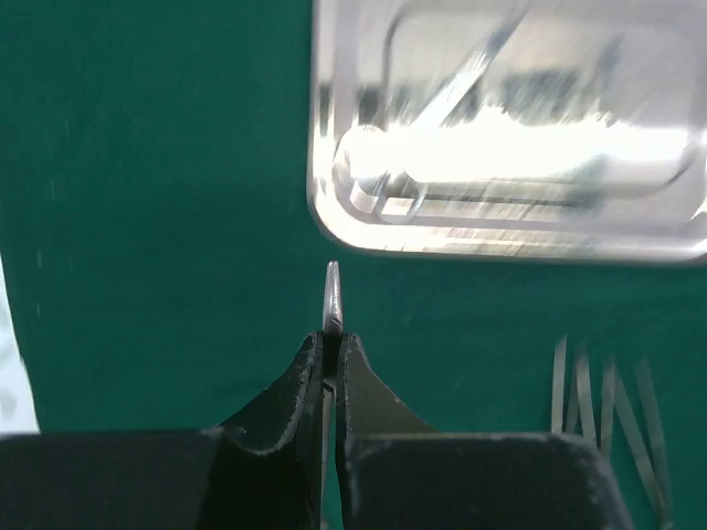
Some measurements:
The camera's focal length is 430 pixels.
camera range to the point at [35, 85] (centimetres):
22.6
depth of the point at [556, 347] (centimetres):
25.8
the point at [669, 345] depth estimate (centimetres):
26.1
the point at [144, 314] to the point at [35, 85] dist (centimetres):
13.4
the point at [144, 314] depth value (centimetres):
24.6
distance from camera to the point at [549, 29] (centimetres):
23.0
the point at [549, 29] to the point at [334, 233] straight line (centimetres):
16.1
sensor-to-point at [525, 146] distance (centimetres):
23.9
